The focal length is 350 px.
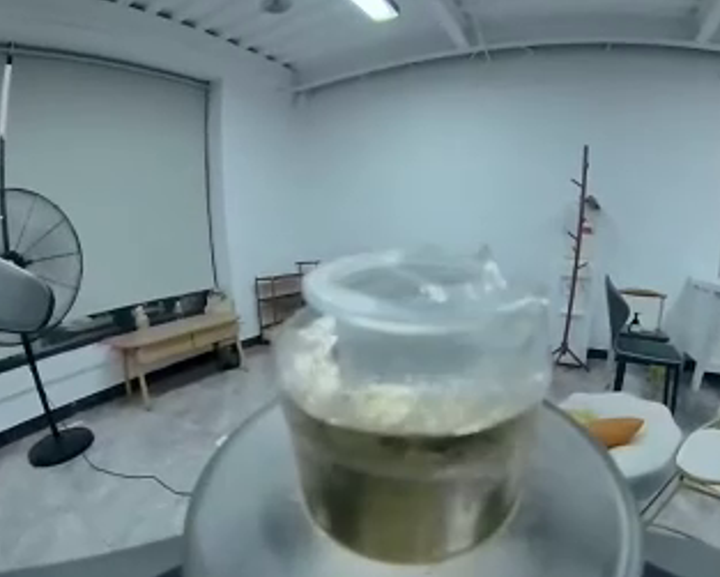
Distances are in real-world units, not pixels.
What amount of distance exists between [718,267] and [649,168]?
0.99 m

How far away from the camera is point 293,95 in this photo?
3.73 meters

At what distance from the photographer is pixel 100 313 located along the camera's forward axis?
2474mm

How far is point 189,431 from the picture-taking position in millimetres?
1850

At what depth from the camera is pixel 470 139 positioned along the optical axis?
297.2cm

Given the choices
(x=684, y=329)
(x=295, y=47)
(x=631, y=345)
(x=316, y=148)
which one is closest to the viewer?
(x=631, y=345)

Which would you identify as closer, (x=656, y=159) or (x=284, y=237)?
(x=656, y=159)

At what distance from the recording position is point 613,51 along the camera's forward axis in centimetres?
224.6

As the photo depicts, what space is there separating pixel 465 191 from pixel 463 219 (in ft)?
0.82

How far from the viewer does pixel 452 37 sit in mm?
2605

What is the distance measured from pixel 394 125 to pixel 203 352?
280.3 centimetres

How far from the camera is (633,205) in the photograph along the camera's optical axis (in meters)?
2.31

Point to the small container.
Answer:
(410, 435)

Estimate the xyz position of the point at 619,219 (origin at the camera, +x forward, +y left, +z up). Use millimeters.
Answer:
(2377, -2065, 638)

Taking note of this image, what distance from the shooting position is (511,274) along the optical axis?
2899 mm

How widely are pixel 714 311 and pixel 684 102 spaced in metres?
1.73

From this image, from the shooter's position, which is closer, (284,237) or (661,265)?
(661,265)

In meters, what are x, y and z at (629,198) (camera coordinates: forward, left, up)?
(2.324, -2.119, 0.811)
